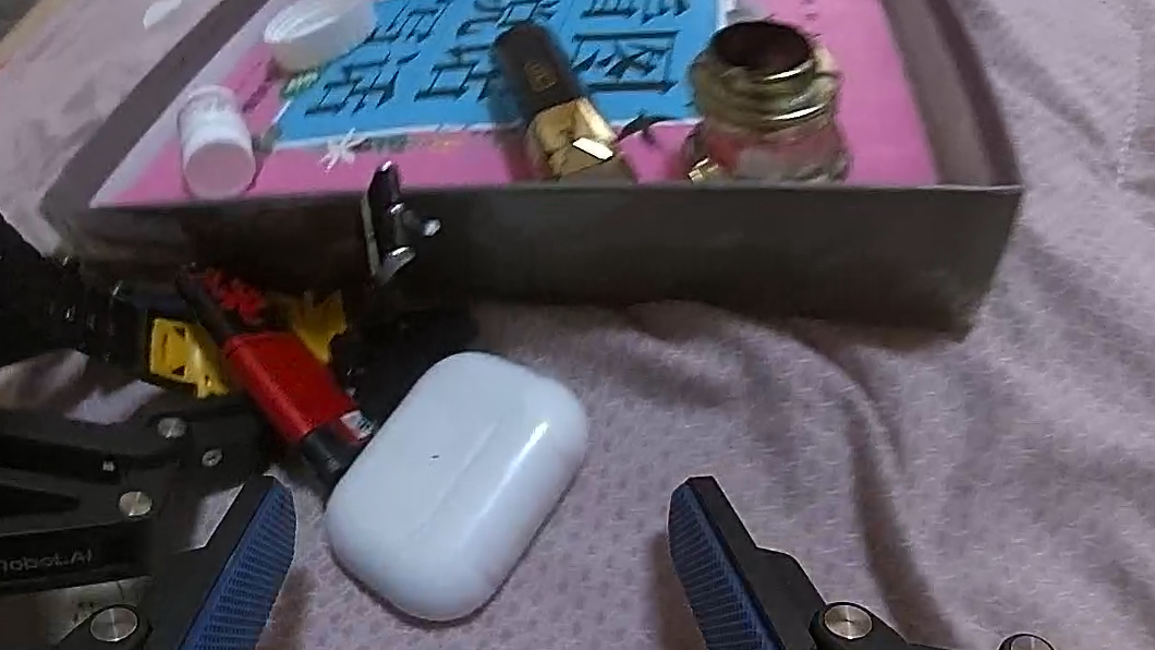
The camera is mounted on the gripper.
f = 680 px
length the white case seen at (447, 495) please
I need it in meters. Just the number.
0.057
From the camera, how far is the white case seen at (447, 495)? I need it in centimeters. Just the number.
13.1
